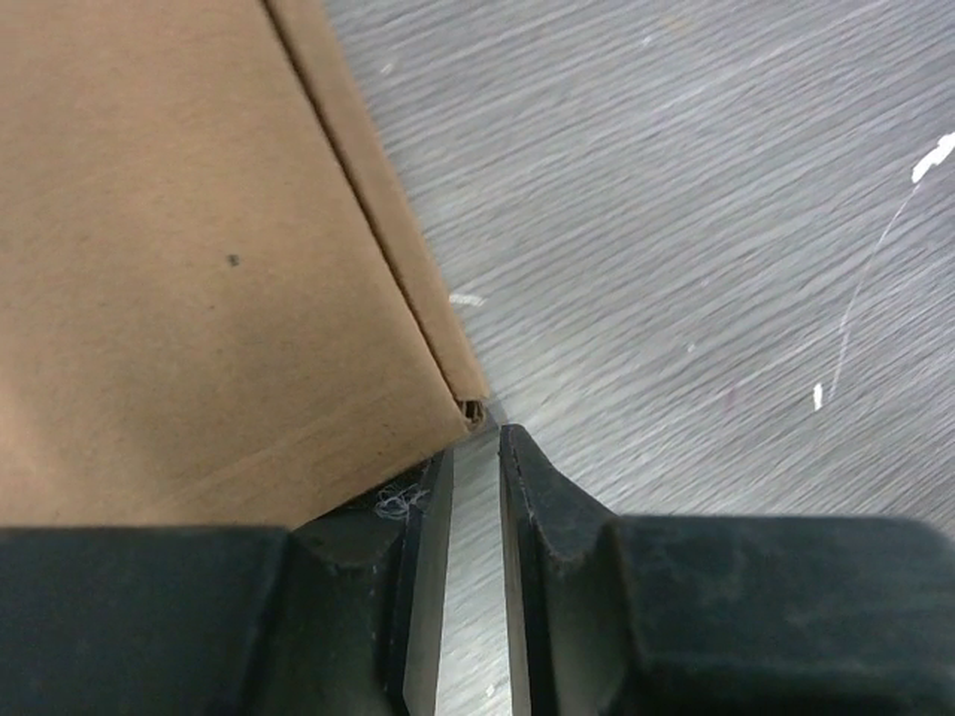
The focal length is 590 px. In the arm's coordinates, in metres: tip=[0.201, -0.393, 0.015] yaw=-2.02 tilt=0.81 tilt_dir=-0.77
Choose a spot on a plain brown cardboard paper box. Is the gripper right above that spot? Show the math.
Plain brown cardboard paper box: at (194, 254)
Going straight down, the gripper lands at: (469, 427)
Offset right in the image ≈ -0.061 m
Offset up in the image ≈ 0.042 m
Image right, in the arm's axes = (cos(yaw), sin(yaw)) = (cos(-2.02), sin(-2.02)) = (-0.434, -0.901)
Image up, in the arm's axes = (-sin(yaw), cos(yaw)) = (0.901, -0.434)
Move = offset right · image right + offset up · image up = -0.061 · (-0.434, -0.901) + 0.042 · (0.901, -0.434) = (0.064, 0.037) m
Target = tip + move = (0.201, -0.393) + (0.064, 0.037) = (0.265, -0.356) m
Length of the move = √(0.064² + 0.037²) = 0.074 m
Lined up (within 0.02 m)? 0.074 ≥ 0.02, so no
